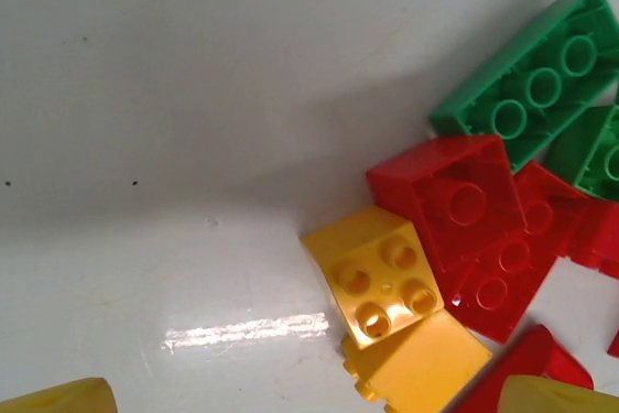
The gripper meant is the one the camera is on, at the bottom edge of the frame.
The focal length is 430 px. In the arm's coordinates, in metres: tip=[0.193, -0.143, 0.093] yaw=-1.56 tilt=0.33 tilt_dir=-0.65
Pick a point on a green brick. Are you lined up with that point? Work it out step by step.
Green brick: pixel (535, 74)
Spot straight below the gripper: (264, 292)
Error right in the image ≈ 0.089 m
Error up in the image ≈ 0.078 m
Image right, in the arm's axes = (cos(yaw), sin(yaw)) = (cos(-1.56), sin(-1.56)) = (0.011, -1.000)
Image up, in the arm's axes = (-sin(yaw), cos(yaw)) = (1.000, 0.011)
Move = error right * image right + error up * image up = 0.089 * (0.011, -1.000) + 0.078 * (1.000, 0.011) = (0.079, -0.088) m
Goal = tip + move = (0.193, -0.143) + (0.079, -0.088) = (0.272, -0.231) m
Length of the move = sqrt(0.079^2 + (-0.088)^2) = 0.118 m
Lined up (within 0.02 m)? 0.118 >= 0.02, so no
